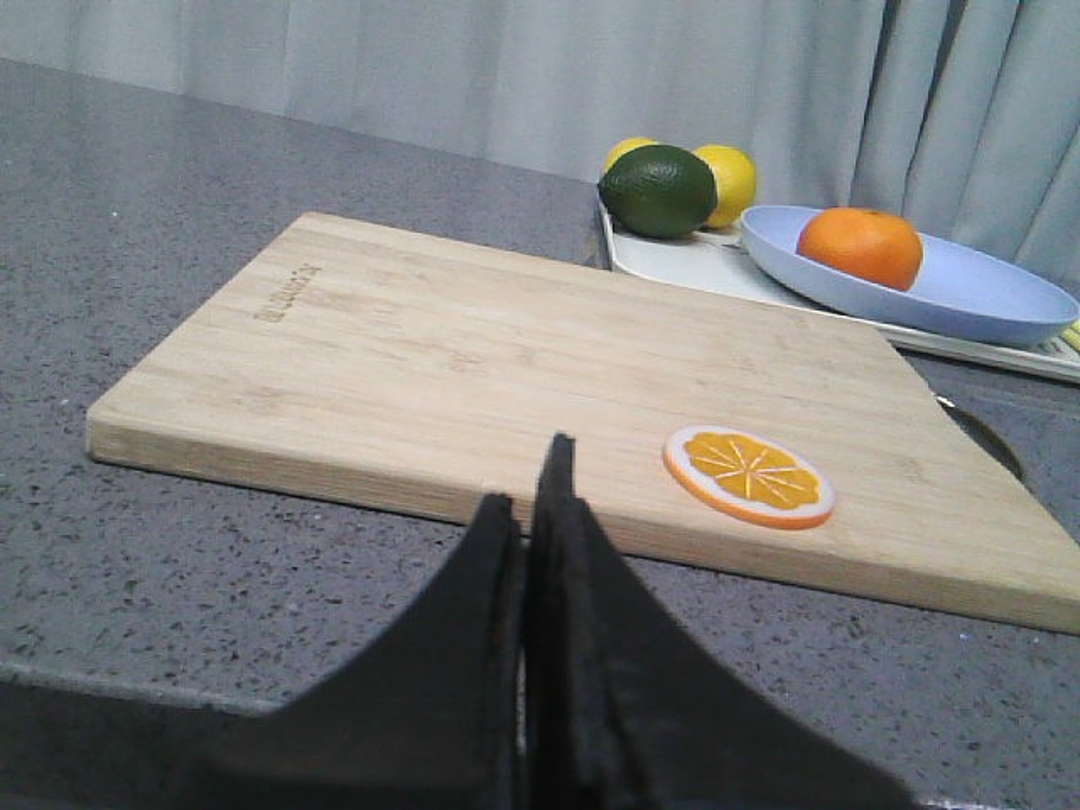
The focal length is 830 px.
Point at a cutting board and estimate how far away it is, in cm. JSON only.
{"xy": [377, 367], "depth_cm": 31.0}
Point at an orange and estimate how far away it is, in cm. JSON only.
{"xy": [874, 245], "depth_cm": 51.8}
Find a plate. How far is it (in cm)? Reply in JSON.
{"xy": [1003, 291], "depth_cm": 61.4}
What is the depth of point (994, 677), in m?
0.25
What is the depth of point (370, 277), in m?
0.39
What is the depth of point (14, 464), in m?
0.24
